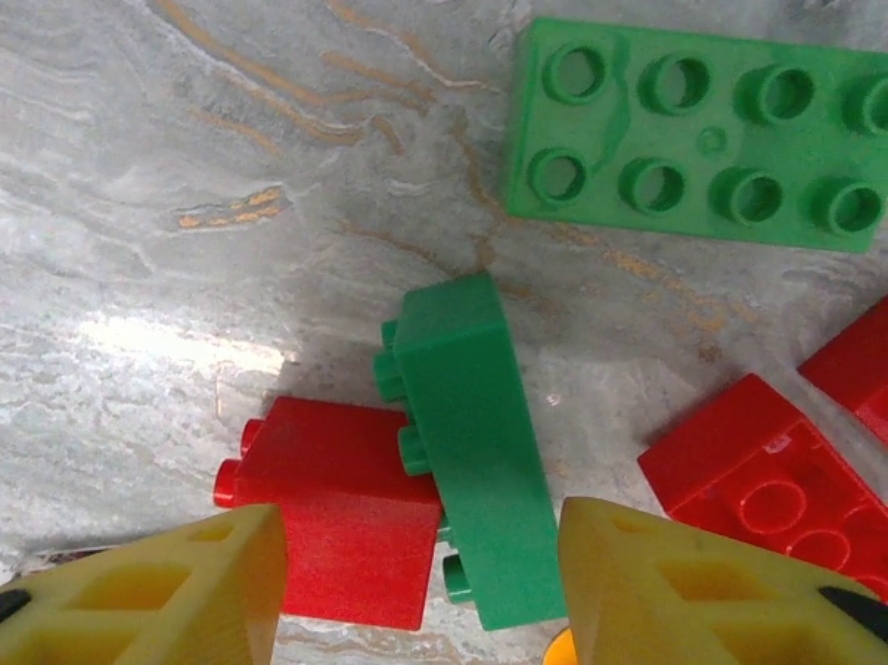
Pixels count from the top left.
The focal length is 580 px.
**A crop window starts centred on the image; to move it farther from the green brick at (643, 127), should it slide right or left?**
Left

**If this photo were printed and then turned round through a full circle, which side would the green brick at (643, 127) be on, right or left?**
Right

